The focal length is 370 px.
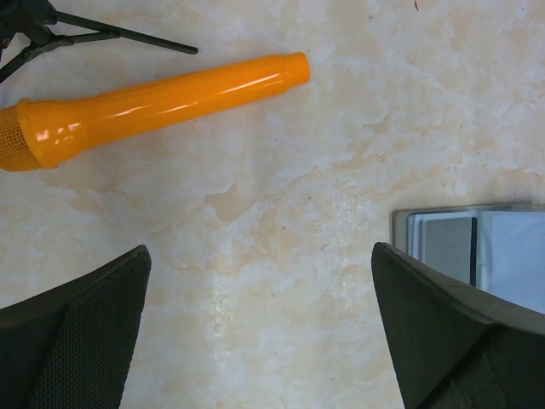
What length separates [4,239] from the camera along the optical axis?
0.27 metres

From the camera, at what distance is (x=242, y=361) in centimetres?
31.7

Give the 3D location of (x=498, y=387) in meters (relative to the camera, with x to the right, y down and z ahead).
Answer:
(0.043, 0.035, 0.070)

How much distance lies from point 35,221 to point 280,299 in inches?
8.13

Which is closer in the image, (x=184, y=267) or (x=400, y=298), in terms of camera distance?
(x=400, y=298)

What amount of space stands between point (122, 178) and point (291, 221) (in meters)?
0.14

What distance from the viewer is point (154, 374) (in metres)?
0.30

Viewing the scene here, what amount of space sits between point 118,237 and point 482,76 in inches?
13.87

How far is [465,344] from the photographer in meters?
0.08

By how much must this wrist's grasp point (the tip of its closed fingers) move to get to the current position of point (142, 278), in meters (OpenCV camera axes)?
(-0.045, 0.008, -0.014)

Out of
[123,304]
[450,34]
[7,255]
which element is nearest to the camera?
[123,304]

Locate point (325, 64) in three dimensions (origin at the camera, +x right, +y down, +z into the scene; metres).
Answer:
(0.045, -0.119, 0.313)

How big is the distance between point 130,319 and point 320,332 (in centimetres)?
23.8

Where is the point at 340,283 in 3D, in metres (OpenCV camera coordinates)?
(0.060, 0.070, 0.329)

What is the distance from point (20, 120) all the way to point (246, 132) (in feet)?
0.52

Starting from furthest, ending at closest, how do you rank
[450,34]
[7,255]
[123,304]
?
[450,34] > [7,255] > [123,304]

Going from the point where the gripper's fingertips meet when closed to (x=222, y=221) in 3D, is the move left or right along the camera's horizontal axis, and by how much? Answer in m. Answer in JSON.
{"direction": "left", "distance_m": 0.038}

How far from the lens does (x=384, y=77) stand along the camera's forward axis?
0.32m

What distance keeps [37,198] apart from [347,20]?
0.954 ft

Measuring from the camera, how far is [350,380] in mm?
338

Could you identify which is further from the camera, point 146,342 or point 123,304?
point 146,342

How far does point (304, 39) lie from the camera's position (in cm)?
30.8

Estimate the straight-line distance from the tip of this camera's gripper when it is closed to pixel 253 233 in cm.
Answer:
16.2

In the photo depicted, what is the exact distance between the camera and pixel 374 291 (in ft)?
1.10

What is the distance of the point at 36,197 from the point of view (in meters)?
0.28

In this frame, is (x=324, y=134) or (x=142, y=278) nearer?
(x=142, y=278)

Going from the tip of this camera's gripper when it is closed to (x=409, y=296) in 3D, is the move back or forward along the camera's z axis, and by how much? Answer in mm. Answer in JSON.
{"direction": "back", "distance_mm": 39}
